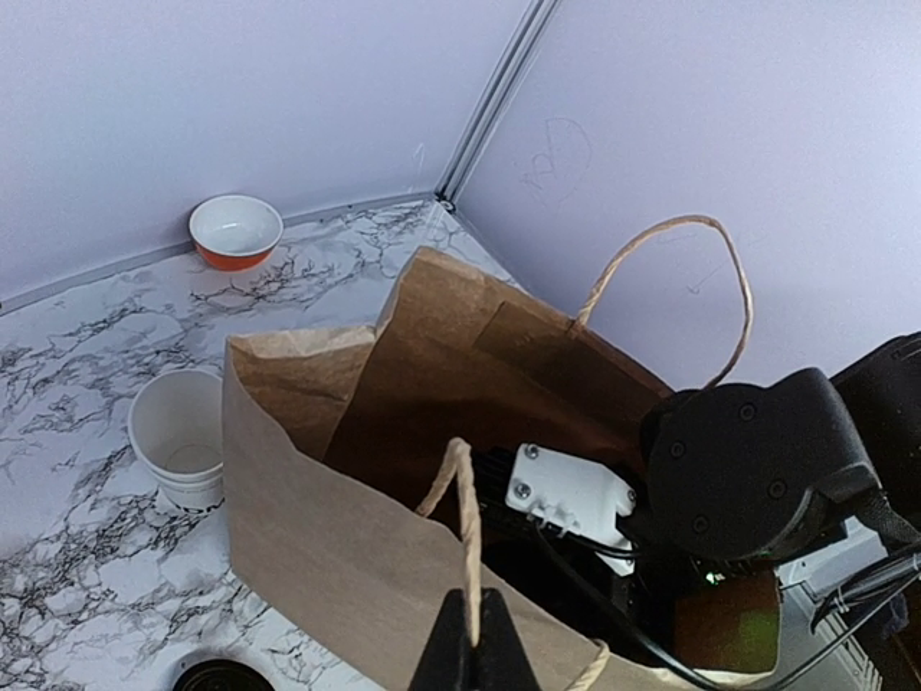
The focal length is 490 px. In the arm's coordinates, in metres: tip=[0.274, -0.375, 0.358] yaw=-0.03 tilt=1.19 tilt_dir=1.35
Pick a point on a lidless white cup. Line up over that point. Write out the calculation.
Lidless white cup: pixel (174, 416)
Going straight down, the gripper lands at: (302, 668)
Error right in the picture ≈ -0.140 m
Error up in the picture ≈ 0.161 m
Picture right, in the arm's axes = (cos(yaw), sin(yaw)) = (cos(-0.03), sin(-0.03)) = (1.000, -0.030)
Picture up, in the arm's axes = (-sin(yaw), cos(yaw)) = (0.030, 1.000)
Move = error right × picture right + error up × picture up = -0.140 × (1.000, -0.030) + 0.161 × (0.030, 1.000) = (-0.135, 0.165) m
Target = tip + move = (0.274, -0.375) + (-0.135, 0.165) = (0.139, -0.210) m
Length of the move = √((-0.135)² + 0.165²) = 0.213 m
Lined up already (within 0.02 m)? 0.213 ≥ 0.02, so no
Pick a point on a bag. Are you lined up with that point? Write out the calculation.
Bag: pixel (478, 360)
Going straight down, the gripper lands at: (302, 668)
Error right in the picture ≈ 0.046 m
Error up in the picture ≈ 0.154 m
Picture right, in the arm's axes = (cos(yaw), sin(yaw)) = (cos(-0.03), sin(-0.03)) = (1.000, -0.030)
Picture up, in the arm's axes = (-sin(yaw), cos(yaw)) = (0.030, 1.000)
Move = error right × picture right + error up × picture up = 0.046 × (1.000, -0.030) + 0.154 × (0.030, 1.000) = (0.051, 0.153) m
Target = tip + move = (0.274, -0.375) + (0.051, 0.153) = (0.325, -0.222) m
Length of the move = √(0.051² + 0.153²) = 0.161 m
Lined up (within 0.02 m)? 0.161 ≥ 0.02, so no
